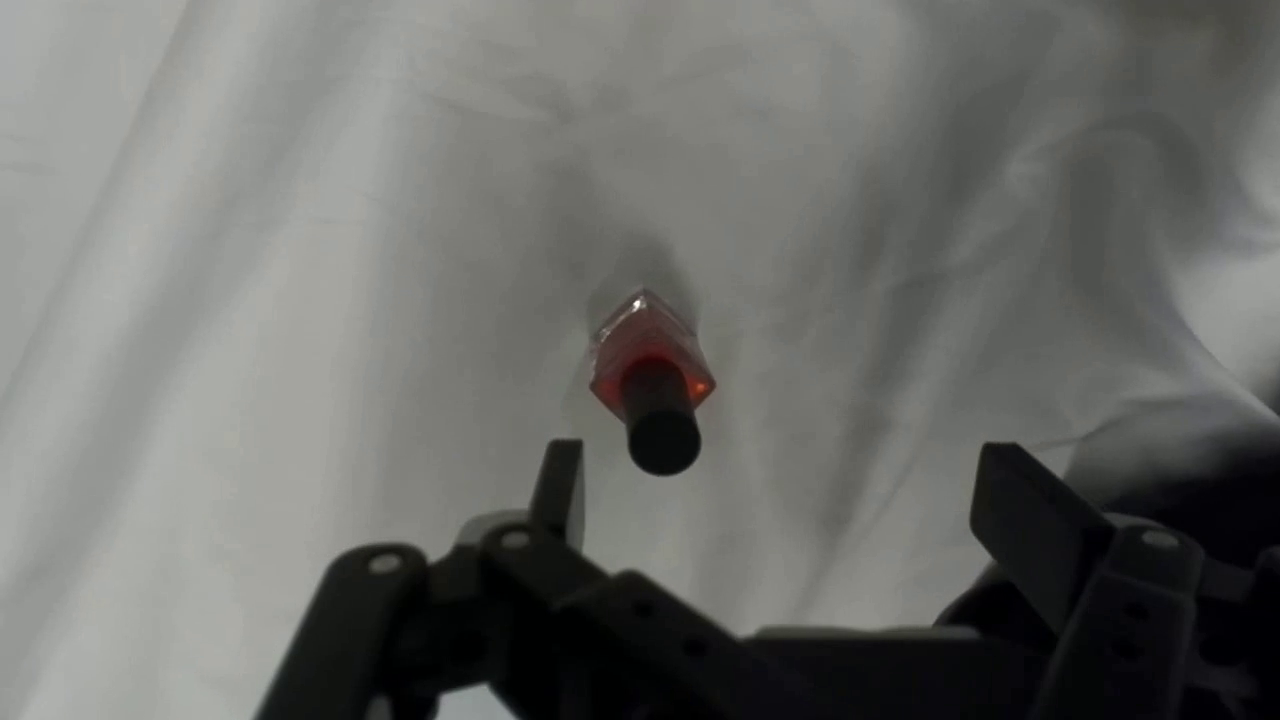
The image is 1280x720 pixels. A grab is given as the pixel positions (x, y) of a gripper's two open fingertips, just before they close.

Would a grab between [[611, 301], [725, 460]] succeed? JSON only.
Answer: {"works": true}

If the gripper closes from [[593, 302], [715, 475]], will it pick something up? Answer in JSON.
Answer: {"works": true}

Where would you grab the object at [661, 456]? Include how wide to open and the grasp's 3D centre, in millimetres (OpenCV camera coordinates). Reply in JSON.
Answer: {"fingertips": [[577, 410], [730, 378]], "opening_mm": 42, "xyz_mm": [3, 8, 195]}

